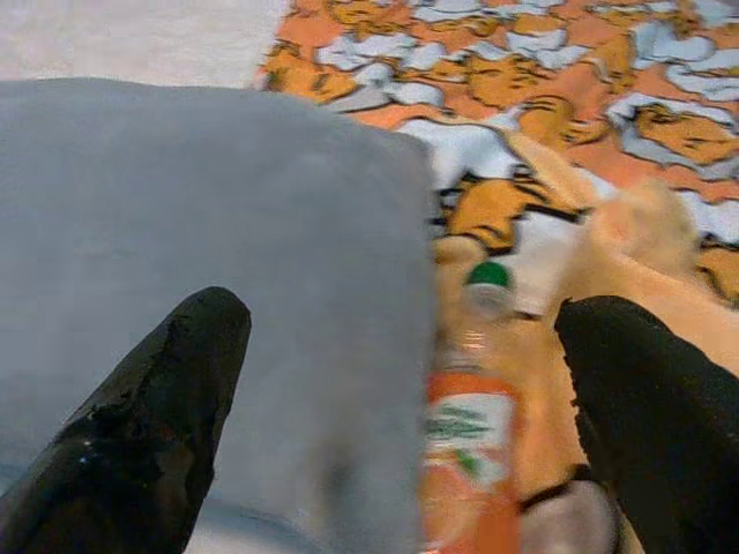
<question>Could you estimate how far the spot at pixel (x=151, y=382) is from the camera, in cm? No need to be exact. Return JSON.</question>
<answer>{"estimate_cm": 6}</answer>
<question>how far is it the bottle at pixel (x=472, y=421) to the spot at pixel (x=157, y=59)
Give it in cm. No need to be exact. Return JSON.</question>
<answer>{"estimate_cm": 67}</answer>
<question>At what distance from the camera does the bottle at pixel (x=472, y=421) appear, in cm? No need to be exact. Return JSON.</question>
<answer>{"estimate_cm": 20}</answer>
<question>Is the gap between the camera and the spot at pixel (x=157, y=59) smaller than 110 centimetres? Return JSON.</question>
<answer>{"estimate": true}</answer>
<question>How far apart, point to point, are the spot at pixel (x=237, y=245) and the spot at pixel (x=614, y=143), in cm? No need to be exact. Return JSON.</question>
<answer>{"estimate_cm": 44}</answer>
